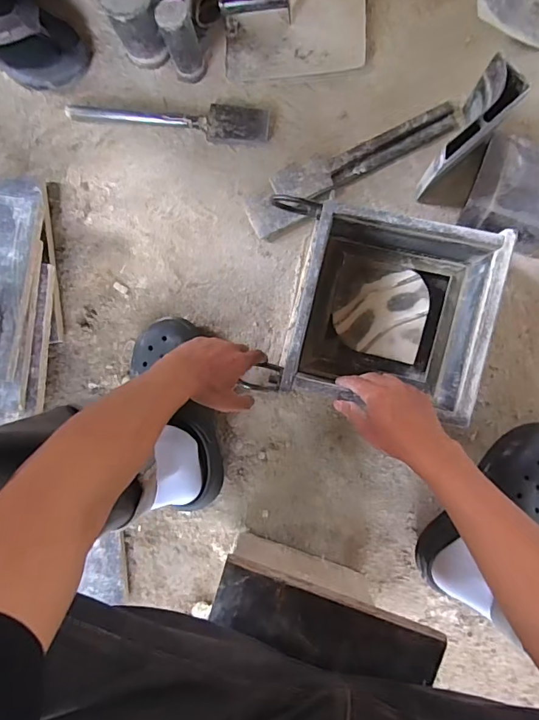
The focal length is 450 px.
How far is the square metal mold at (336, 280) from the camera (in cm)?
58.8
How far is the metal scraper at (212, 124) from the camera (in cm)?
67.9
